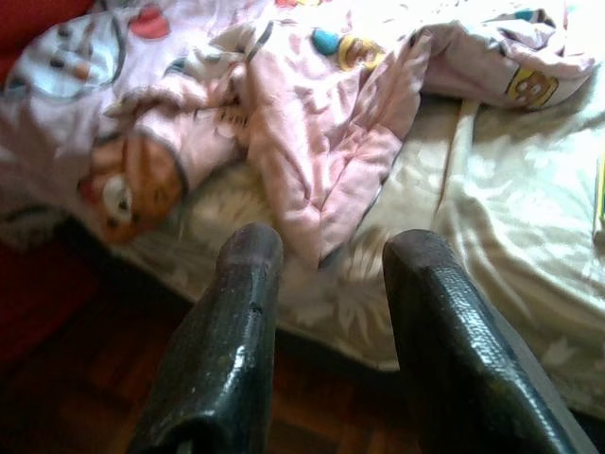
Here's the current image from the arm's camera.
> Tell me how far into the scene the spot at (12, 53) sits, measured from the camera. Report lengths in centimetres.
56.2 cm or so.
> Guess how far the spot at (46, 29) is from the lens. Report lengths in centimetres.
Its depth is about 59.9 cm.
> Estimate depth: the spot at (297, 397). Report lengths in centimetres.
Estimated at 75.4 cm.
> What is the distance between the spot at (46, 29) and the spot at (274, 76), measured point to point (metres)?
Just about 0.422 m.
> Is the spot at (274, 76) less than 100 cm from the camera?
Yes
